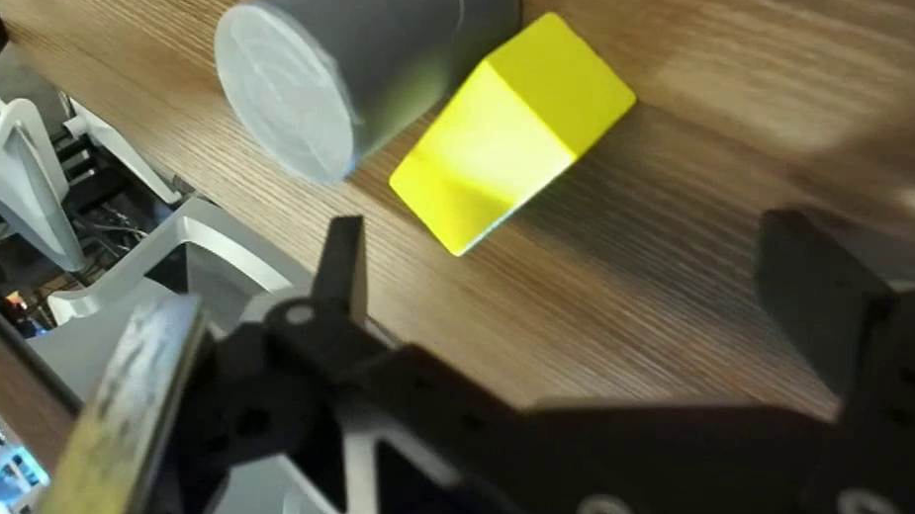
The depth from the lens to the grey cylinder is 6 inches.
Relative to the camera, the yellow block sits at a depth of 6 inches.
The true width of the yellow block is 1 inch.
